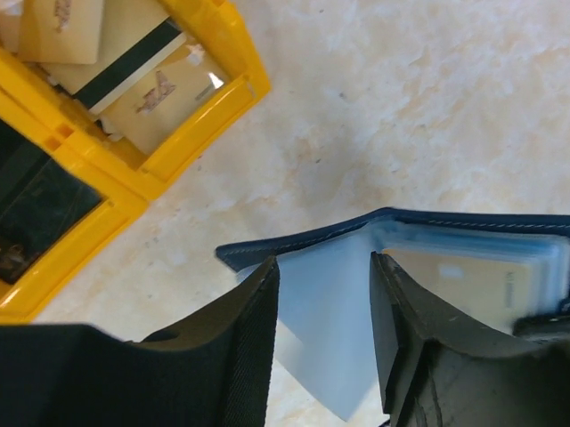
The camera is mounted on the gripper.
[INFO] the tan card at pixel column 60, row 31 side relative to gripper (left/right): left
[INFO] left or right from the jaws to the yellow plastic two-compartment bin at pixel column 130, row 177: left
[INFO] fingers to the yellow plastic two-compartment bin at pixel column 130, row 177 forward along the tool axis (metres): 0.09
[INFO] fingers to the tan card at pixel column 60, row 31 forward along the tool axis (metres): 0.16
